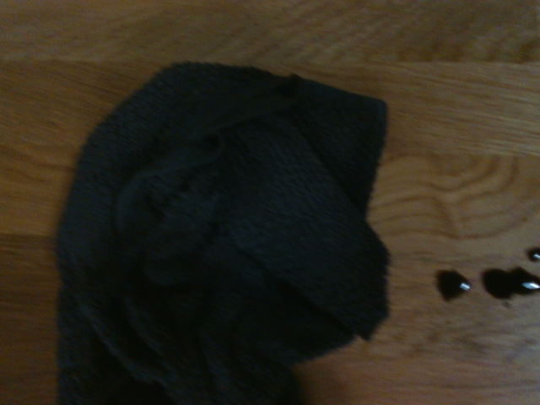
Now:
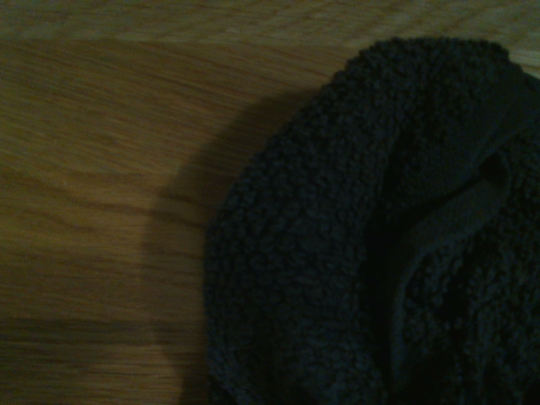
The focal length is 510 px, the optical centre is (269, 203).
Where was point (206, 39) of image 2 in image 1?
[115, 61]
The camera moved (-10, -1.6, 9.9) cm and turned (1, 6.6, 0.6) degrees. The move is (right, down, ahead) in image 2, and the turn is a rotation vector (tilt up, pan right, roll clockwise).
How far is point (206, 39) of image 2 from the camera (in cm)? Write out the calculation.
Same point in image 1: (115, 61)
Lens distortion: small
Corrected for the turn = (115, 61) rotated by (-1, -6.6, -0.6) degrees = (48, 67)
Disparity in x = 48 - 206 = -158 px
Pixels from centre = 48 - 269 = -221 px
Depth = (focal length × move right - pixels from centre × move ahead) / disparity = (510 × (-10) - (-221) × 9.9) / (-158) = (-5100 - (-2187.9)) / (-158) = -2912.1 / (-158) = 18.4 cm
